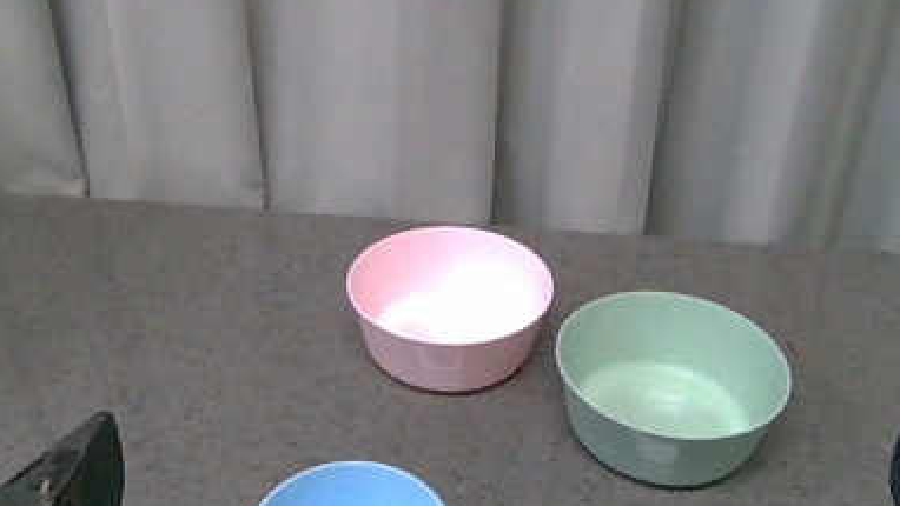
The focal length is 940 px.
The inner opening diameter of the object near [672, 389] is 0.110 metres.
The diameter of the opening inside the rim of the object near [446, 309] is 0.111 metres.
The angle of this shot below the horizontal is 32 degrees.
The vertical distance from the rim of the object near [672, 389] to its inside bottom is 0.045 metres.
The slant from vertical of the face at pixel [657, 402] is 83 degrees.
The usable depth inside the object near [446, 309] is 0.045 metres.
